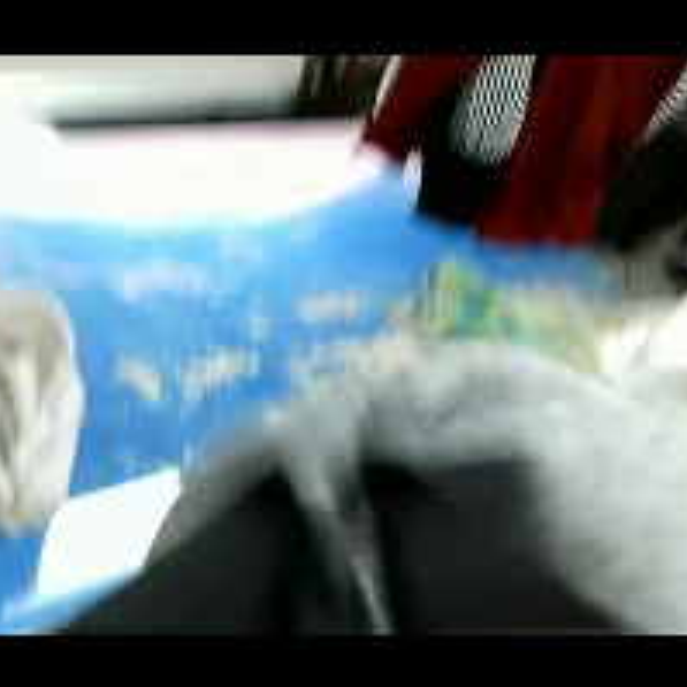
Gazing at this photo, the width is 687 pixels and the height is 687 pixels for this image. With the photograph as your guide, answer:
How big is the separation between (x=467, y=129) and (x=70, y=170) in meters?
0.516

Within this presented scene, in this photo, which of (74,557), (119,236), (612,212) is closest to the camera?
(74,557)

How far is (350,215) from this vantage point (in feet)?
3.434

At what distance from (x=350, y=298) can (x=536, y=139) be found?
1.232 feet

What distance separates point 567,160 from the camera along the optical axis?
1.141 meters

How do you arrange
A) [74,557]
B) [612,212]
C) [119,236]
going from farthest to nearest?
[612,212] → [119,236] → [74,557]

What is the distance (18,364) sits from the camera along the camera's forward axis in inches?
25.13

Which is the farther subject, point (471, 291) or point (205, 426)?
point (471, 291)

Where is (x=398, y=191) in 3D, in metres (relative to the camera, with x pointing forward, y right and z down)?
(1.121, 0.074, -0.204)

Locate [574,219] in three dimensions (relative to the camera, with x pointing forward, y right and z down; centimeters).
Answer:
(121.7, 33.5, -18.0)

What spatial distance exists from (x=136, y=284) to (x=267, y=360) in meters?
0.153

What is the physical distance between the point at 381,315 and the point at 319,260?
0.323 feet

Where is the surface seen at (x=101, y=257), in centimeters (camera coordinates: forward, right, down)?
(83.7, -24.5, -8.8)

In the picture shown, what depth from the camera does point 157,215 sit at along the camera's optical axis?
0.910 m

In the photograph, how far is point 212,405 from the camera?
77.5 centimetres

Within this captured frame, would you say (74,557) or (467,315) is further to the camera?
(467,315)

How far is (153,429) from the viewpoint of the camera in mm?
733

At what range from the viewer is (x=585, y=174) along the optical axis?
1161 millimetres

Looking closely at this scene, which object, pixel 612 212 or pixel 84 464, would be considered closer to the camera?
pixel 84 464

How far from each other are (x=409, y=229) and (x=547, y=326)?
0.214 meters

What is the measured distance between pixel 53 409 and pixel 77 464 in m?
0.056

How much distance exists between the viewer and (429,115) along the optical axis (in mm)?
1097

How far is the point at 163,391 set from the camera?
764 mm
